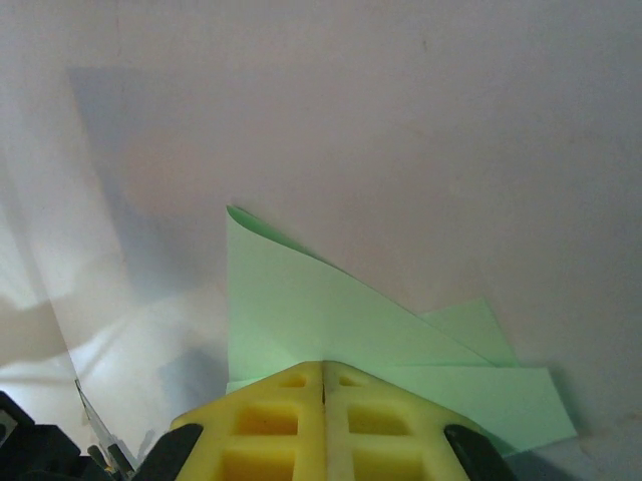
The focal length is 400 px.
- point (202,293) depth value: 14.0 cm
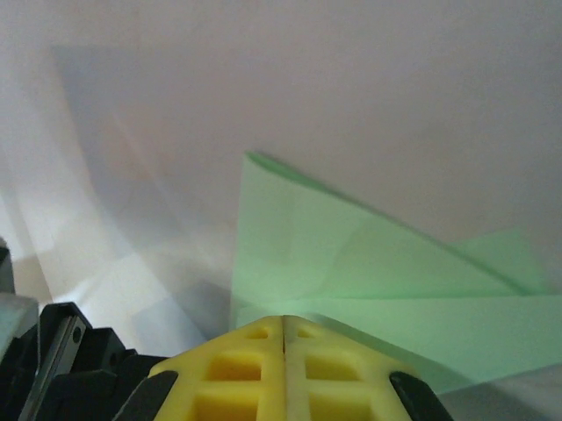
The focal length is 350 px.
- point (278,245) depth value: 10.8 cm
